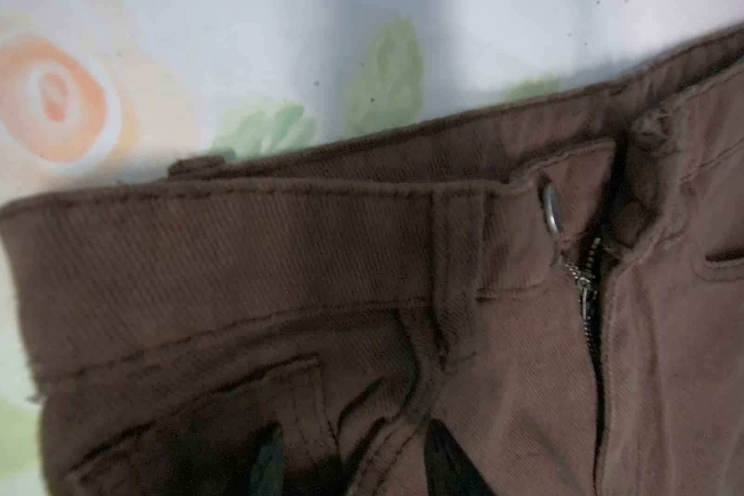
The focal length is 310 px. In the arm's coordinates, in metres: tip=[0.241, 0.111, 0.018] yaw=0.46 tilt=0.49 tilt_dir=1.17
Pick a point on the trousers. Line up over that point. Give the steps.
Trousers: at (549, 283)
Spot straight below the gripper: (350, 430)
Offset right in the image ≈ 0.082 m
Offset up in the image ≈ 0.034 m
Image right, in the arm's axes = (cos(yaw), sin(yaw)) = (cos(0.46), sin(0.46)) = (0.896, 0.444)
Image up, in the arm's axes = (-sin(yaw), cos(yaw)) = (-0.444, 0.896)
Move = offset right × image right + offset up × image up = 0.082 × (0.896, 0.444) + 0.034 × (-0.444, 0.896) = (0.058, 0.067) m
New position = tip + move = (0.241, 0.111) + (0.058, 0.067) = (0.299, 0.178) m
Distance to move = √(0.058² + 0.067²) = 0.089 m
Lined up before moving (within 0.02 m)? 0.089 ≥ 0.02, so no
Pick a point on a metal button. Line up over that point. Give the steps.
Metal button: at (556, 229)
Spot straight below the gripper: (350, 430)
Offset right in the image ≈ 0.084 m
Offset up in the image ≈ 0.053 m
Image right, in the arm's axes = (cos(yaw), sin(yaw)) = (cos(0.46), sin(0.46)) = (0.896, 0.444)
Image up, in the arm's axes = (-sin(yaw), cos(yaw)) = (-0.444, 0.896)
Move = offset right × image right + offset up × image up = 0.084 × (0.896, 0.444) + 0.053 × (-0.444, 0.896) = (0.052, 0.085) m
New position = tip + move = (0.241, 0.111) + (0.052, 0.085) = (0.293, 0.196) m
Distance to move = √(0.052² + 0.085²) = 0.100 m
Lined up before moving (within 0.02 m)? 0.100 ≥ 0.02, so no
